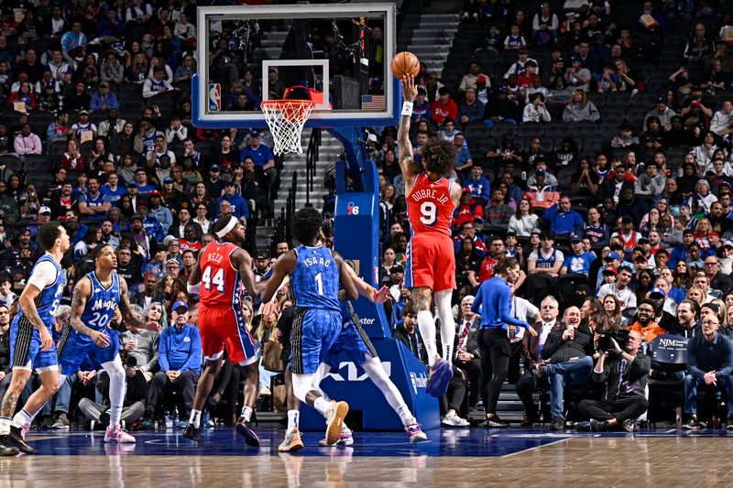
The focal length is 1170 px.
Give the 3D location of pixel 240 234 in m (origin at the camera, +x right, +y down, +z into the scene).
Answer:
(-1.22, -0.09, 11.32)

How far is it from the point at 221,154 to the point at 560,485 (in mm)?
14432

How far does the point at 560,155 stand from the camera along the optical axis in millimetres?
20375

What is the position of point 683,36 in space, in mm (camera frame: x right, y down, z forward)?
(6196, -4071, 22969)

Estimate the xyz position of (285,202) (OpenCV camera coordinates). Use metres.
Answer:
(-1.46, -0.74, 21.11)

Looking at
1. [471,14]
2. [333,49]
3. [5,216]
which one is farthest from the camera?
[471,14]

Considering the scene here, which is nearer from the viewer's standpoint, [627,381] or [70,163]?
[627,381]

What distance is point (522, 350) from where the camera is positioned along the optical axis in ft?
50.1

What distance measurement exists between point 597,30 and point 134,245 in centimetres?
1031

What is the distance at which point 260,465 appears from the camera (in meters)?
9.05

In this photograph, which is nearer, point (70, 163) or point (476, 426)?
point (476, 426)

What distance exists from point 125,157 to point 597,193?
27.1ft

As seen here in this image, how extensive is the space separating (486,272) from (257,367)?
21.1 feet

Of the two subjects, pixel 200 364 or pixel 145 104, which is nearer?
pixel 200 364

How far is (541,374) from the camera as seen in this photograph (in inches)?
559

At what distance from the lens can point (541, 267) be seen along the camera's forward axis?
1739cm

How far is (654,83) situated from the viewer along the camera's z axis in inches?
865

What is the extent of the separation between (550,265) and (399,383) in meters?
5.48

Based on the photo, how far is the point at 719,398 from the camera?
1411cm

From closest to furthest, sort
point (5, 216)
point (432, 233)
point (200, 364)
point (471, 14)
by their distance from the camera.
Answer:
point (432, 233), point (200, 364), point (5, 216), point (471, 14)

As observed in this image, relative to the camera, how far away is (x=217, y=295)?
1107 centimetres

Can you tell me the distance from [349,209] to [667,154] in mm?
9058

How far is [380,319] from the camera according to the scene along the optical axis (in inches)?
506
